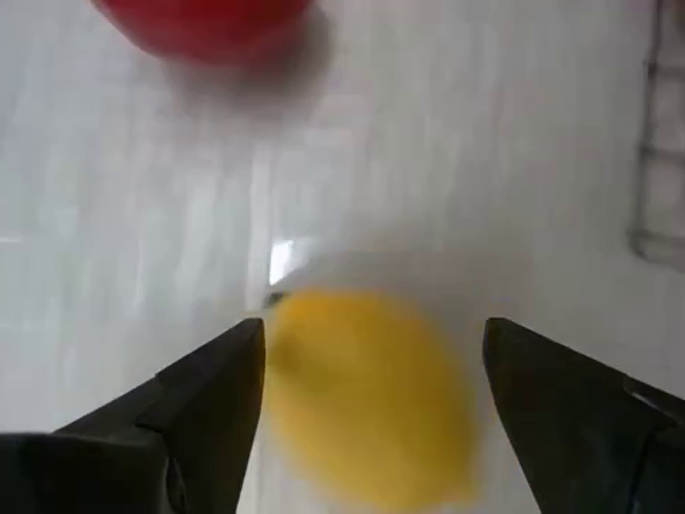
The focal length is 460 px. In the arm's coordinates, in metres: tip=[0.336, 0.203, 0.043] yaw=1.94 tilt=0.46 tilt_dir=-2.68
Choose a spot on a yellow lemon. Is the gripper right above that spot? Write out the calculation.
Yellow lemon: at (364, 393)
Where the gripper would land: (371, 337)
Gap right in the image ≈ -0.002 m
Gap up in the image ≈ -0.015 m
Image right, in the arm's axes = (cos(yaw), sin(yaw)) = (cos(1.94), sin(1.94)) = (-0.361, 0.933)
Image up, in the arm's axes = (-sin(yaw), cos(yaw)) = (-0.933, -0.361)
Move = gap right · image right + gap up · image up = -0.002 · (-0.361, 0.933) + (-0.015) · (-0.933, -0.361) = (0.015, 0.004) m
New position = tip + move = (0.336, 0.203) + (0.015, 0.004) = (0.351, 0.207) m
Length of the move = √(0.015² + 0.004²) = 0.016 m
Lined up (within 0.02 m)? 0.016 < 0.02, so yes
